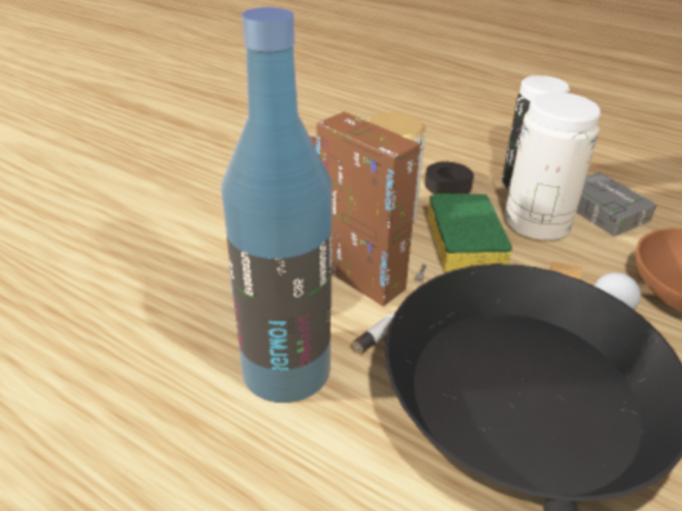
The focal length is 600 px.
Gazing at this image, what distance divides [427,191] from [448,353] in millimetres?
280

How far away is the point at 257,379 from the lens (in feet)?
1.598

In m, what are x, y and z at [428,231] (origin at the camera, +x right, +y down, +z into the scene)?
(0.103, -0.029, 0.688)

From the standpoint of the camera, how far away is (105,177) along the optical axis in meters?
0.772

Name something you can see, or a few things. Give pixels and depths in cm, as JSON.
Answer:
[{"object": "box", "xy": [613, 205], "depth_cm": 69.0}, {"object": "sponge", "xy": [467, 231], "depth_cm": 63.5}]

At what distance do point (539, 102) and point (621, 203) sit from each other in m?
0.179

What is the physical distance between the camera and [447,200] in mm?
683

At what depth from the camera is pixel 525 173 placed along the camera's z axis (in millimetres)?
637

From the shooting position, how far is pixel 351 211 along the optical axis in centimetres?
55.4

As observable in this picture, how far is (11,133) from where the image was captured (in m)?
0.865

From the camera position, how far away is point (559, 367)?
1.715 feet

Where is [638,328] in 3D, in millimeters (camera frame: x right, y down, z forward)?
(260, 63, 513)

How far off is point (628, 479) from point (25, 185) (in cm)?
72.2

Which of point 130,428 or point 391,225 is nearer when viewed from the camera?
point 130,428

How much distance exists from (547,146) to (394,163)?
0.682 ft

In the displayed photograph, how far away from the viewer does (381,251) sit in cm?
55.0
